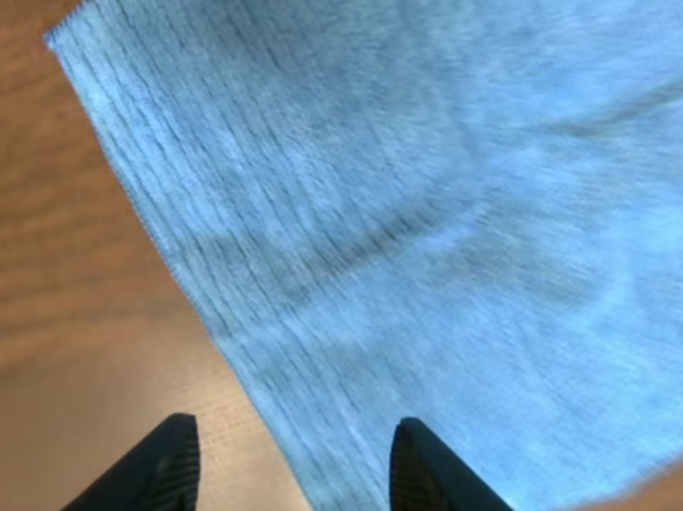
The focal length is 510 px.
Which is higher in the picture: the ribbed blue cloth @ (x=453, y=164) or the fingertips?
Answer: the ribbed blue cloth @ (x=453, y=164)
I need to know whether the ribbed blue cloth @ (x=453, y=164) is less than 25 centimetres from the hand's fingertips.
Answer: yes
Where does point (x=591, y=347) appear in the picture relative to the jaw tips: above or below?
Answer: above
